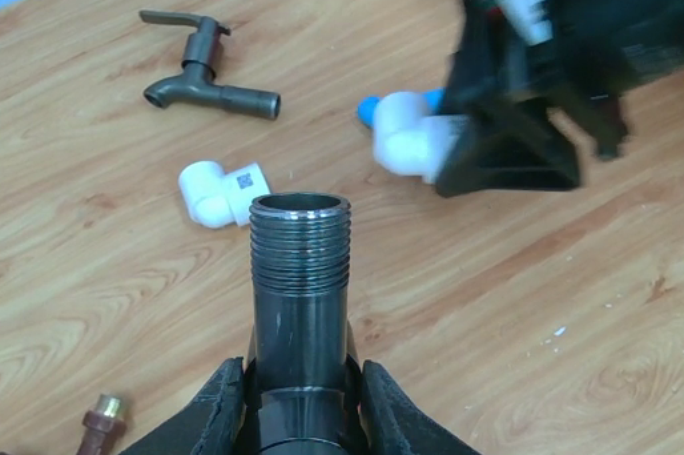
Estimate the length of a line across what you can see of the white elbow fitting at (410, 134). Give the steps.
Actual size ~ 4.5 cm
Opposite edges: (391, 172), (428, 101)
Size in the image = sqrt((428 - 391)**2 + (172 - 101)**2) = 80 px
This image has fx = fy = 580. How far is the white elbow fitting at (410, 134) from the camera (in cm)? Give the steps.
Depth = focal length * actual size / size in the image = 580 * 4.5 / 80 = 32.6 cm
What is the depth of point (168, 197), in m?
0.433
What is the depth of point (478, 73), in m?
0.207
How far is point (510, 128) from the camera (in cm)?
22.4
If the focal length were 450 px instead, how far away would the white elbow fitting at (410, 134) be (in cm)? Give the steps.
Depth = focal length * actual size / size in the image = 450 * 4.5 / 80 = 25.3 cm
